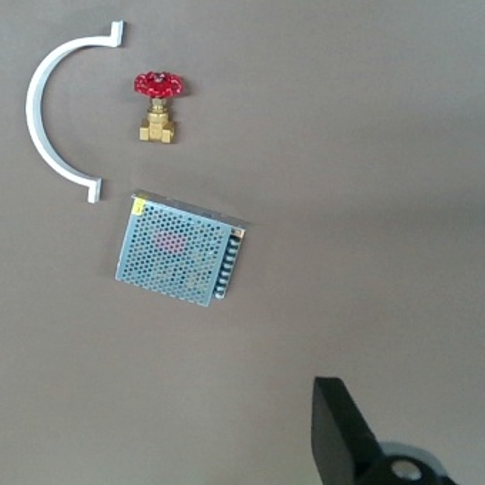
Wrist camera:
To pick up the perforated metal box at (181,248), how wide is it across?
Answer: 4.9 inches
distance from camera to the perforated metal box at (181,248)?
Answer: 24.0 inches
